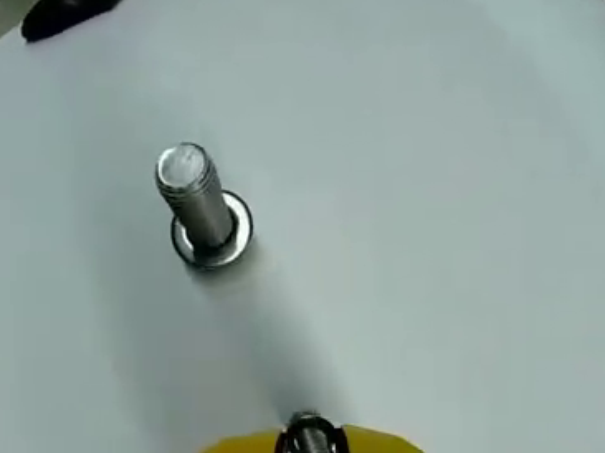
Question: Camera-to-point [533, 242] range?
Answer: Roughly 6.8 inches.

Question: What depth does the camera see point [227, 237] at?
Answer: I'd say 5.7 inches.

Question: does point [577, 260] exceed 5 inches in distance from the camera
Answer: yes

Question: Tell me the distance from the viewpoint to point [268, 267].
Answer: I'd estimate 6.3 inches.

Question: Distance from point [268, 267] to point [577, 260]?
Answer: Somewhere around 7.6 inches.

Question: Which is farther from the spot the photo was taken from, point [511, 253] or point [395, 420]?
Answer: Point [511, 253] is the more distant one.

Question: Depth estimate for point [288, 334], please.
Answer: The depth is 5.8 inches.

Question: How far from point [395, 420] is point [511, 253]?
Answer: They're about 4.3 inches apart.

